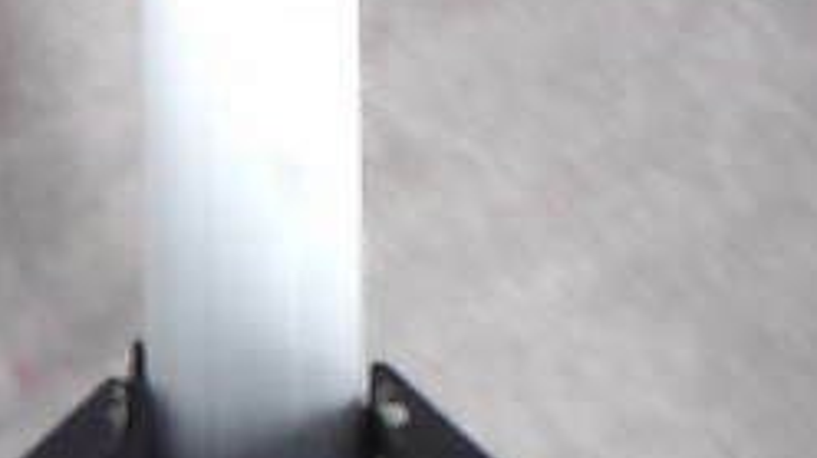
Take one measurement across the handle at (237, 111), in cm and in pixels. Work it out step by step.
Physical span ≈ 1.7 cm
Edges: (143, 113), (357, 110)
Span in pixels = sqrt((357 - 143)^2 + (113 - 110)^2) = 214 px
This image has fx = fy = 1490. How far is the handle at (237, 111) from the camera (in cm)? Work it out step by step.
Depth = focal length * physical span / span in pixels = 1490 * 1.7 / 214 = 11.8 cm
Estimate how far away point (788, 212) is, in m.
0.34
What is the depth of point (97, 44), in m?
0.32
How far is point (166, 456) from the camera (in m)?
0.12
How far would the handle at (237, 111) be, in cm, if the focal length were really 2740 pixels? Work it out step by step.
Depth = focal length * physical span / span in pixels = 2740 * 1.7 / 214 = 21.8 cm
